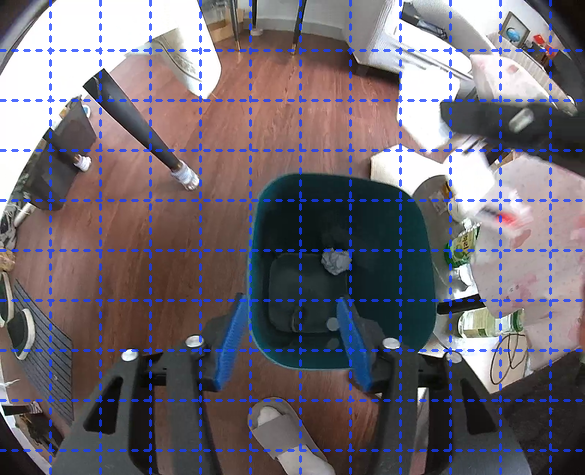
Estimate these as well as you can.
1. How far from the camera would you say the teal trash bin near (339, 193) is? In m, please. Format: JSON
{"result_m": 0.303}
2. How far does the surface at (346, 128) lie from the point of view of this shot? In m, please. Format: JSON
{"result_m": 0.687}
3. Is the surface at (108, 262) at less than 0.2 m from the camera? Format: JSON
{"result": false}
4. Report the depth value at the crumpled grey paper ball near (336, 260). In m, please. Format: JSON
{"result_m": 0.482}
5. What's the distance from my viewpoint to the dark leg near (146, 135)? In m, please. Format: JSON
{"result_m": 0.330}
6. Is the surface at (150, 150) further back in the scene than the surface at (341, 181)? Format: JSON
{"result": true}
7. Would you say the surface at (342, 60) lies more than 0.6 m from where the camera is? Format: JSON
{"result": true}
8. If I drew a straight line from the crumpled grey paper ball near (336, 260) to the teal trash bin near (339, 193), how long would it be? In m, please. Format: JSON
{"result_m": 0.212}
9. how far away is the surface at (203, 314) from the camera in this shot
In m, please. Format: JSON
{"result_m": 0.465}
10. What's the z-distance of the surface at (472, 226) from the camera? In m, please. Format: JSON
{"result_m": 0.455}
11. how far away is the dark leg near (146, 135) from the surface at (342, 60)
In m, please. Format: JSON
{"result_m": 1.105}
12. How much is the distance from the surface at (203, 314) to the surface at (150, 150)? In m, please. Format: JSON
{"result_m": 0.377}
